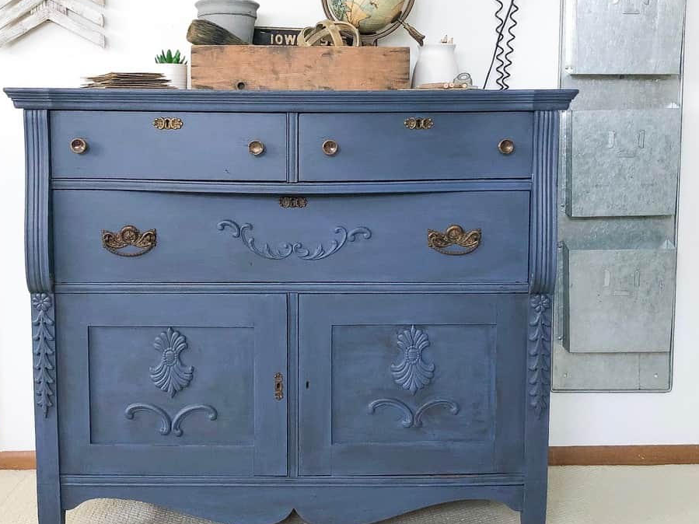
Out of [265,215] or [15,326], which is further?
[15,326]

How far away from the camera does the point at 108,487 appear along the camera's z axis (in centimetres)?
172

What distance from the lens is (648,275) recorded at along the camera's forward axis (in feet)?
7.37

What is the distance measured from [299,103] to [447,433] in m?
0.85

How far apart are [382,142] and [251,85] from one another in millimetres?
364

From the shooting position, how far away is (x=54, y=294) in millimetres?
1642

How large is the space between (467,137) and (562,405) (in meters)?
1.08

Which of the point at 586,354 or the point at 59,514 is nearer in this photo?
the point at 59,514

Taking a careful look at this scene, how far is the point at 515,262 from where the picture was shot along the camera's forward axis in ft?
5.54

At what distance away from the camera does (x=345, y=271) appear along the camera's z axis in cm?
167

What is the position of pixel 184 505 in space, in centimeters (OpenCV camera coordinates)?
(-39, 58, 174)

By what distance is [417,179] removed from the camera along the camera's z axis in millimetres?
1635

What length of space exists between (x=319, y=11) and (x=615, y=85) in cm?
92

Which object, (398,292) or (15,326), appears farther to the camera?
(15,326)

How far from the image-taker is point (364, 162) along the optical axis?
1.62 m

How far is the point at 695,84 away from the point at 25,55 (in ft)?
6.58

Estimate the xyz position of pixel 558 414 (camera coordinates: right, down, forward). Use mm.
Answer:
(657, 478, 2327)

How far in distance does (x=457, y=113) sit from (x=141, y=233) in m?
0.77

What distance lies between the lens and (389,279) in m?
1.68

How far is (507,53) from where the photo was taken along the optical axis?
2138 millimetres

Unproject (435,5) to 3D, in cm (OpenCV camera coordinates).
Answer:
(26, -76, 210)
